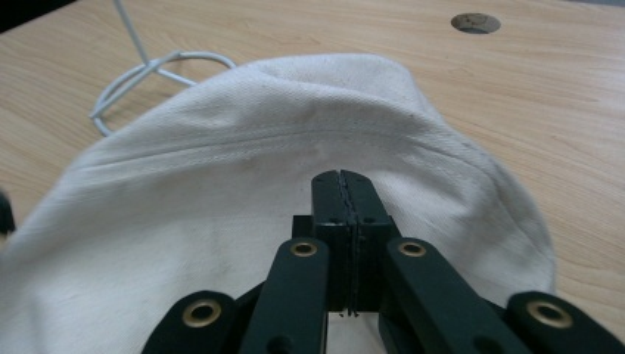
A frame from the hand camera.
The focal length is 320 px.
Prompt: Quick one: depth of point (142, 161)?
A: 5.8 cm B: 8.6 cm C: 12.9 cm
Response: C

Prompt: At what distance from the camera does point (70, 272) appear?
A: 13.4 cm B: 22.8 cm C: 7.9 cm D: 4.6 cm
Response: A

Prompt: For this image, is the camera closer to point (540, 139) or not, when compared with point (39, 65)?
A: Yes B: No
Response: A

